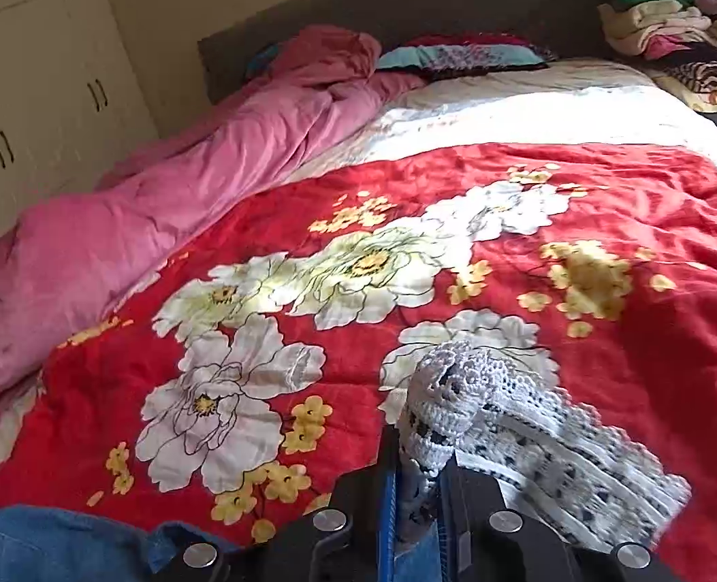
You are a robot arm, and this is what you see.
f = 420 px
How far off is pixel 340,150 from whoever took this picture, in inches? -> 33.4 inches.
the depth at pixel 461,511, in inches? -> 3.1 inches.
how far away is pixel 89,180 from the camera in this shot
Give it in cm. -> 216.3 centimeters.
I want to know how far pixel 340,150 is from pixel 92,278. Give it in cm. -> 54.6 centimeters.
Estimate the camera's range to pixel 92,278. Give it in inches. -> 20.7 inches.
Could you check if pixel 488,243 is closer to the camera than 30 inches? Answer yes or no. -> Yes.
